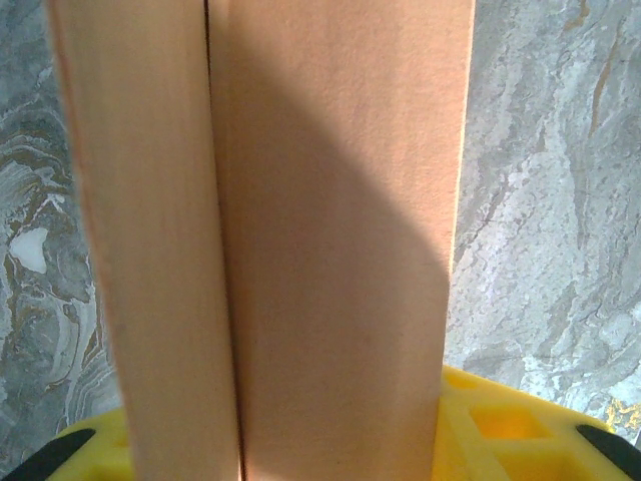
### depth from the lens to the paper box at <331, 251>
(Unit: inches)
2.4 inches

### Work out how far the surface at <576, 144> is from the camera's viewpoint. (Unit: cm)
15.5 centimetres

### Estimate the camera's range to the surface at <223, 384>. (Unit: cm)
6.4 centimetres

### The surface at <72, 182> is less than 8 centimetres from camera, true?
no

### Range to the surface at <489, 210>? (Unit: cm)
16.3 centimetres

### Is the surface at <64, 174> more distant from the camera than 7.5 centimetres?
yes

